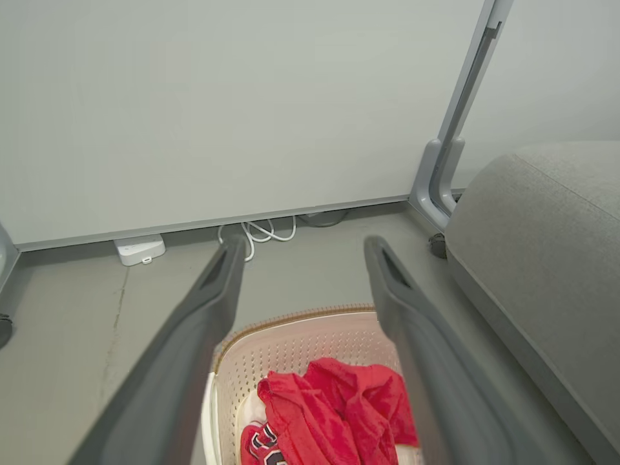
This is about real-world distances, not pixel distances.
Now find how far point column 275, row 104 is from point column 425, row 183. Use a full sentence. A string stretched from point column 425, row 183 to point column 275, row 104 would measure 47.0 cm.
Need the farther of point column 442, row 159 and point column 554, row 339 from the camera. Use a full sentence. Checking point column 442, row 159 against point column 554, row 339, the farther from the camera turns out to be point column 442, row 159.
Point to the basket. column 289, row 342
